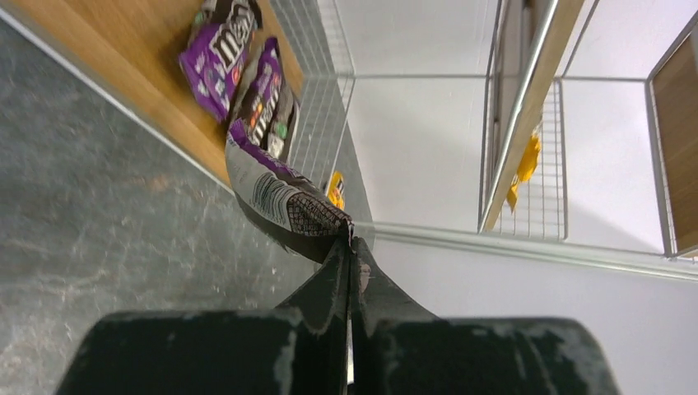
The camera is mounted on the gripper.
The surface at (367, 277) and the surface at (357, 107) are 65 cm apart.
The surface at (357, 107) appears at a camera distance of 71 cm.
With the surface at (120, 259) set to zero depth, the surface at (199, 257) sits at 8 cm.
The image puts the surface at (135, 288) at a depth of 26 cm.
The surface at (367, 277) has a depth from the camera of 10 cm.
